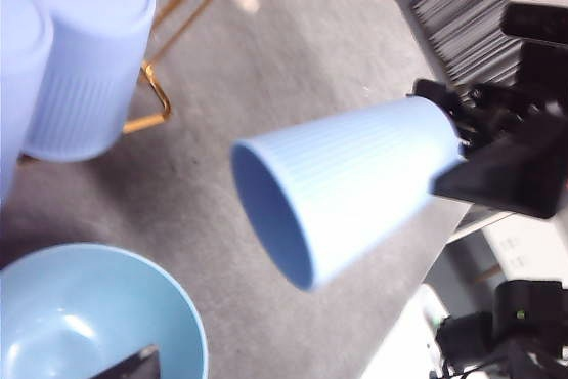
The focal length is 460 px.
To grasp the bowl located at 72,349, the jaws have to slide left.
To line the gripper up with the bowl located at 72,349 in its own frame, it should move 15.1 cm left and 7.8 cm down.
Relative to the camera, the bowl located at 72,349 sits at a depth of 26.6 cm.
